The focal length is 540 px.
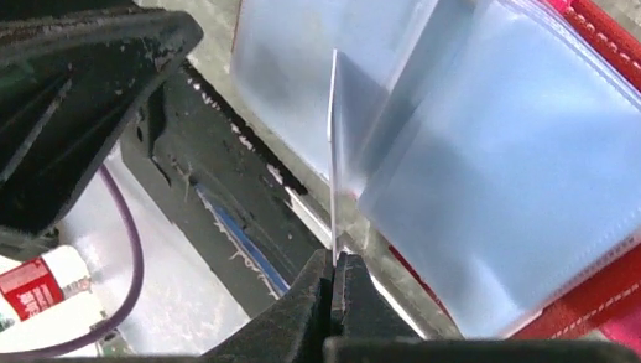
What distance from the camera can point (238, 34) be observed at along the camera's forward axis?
0.629 ft

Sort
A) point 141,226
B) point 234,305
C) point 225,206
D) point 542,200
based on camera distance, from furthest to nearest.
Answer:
point 141,226
point 234,305
point 225,206
point 542,200

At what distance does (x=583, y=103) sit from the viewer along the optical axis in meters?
0.109

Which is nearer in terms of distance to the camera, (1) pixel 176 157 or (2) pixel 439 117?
(2) pixel 439 117

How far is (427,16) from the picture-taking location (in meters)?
0.130

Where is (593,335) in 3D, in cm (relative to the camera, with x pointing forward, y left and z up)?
(13.5, -7.2, -4.0)

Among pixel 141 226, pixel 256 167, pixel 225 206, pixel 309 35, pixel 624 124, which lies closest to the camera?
pixel 624 124

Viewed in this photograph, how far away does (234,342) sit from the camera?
0.281 feet

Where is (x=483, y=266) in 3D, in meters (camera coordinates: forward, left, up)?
(0.146, -0.045, -0.024)

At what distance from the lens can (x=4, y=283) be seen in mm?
623

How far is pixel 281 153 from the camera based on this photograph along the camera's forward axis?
23.0 centimetres

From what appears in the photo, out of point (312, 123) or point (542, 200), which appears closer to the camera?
point (542, 200)

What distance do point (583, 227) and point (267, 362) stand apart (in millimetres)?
81

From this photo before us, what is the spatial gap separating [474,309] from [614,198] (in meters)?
0.060

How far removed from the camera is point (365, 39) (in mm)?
147

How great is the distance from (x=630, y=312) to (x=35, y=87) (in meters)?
0.162

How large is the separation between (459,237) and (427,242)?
1.4 cm

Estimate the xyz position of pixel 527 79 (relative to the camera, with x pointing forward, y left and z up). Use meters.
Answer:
(0.116, -0.046, 0.023)

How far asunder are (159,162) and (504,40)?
25.2 cm

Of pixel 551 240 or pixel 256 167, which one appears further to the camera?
pixel 256 167

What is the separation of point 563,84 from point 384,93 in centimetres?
5.3

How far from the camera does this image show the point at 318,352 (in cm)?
8.0

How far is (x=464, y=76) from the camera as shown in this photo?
129 mm
